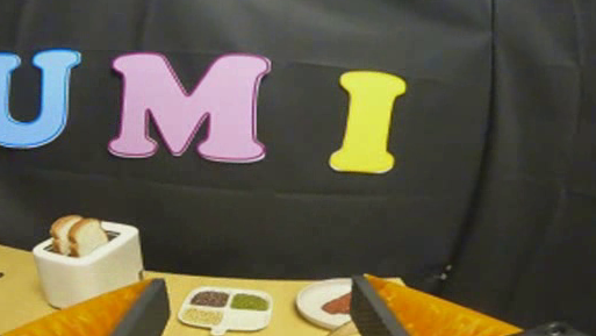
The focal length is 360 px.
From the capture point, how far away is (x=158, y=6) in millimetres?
648

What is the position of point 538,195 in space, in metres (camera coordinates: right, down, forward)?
(0.624, 0.083, 0.725)

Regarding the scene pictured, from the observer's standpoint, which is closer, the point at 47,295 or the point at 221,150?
the point at 47,295

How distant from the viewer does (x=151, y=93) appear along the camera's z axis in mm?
691

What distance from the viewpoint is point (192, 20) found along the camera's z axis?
66.7cm

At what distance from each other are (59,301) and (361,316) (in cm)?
56.7

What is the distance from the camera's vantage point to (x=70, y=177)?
0.705 metres

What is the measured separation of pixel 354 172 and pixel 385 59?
0.301 meters

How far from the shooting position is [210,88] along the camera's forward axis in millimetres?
709

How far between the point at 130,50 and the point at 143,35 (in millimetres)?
47

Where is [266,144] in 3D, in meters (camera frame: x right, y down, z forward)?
(-0.067, -0.056, 0.754)

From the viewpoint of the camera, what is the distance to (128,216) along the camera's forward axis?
0.746 meters

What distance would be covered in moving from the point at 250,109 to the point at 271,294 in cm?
44.1

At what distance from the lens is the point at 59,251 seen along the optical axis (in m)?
0.468

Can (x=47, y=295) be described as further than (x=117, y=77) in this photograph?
No

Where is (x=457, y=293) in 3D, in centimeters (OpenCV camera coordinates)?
(47.7, 41.3, 88.2)

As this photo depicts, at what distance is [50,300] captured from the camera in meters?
0.457

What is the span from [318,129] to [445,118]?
0.328 meters

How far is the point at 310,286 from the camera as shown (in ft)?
2.254

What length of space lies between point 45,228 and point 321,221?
707mm

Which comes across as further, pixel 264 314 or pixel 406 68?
pixel 406 68
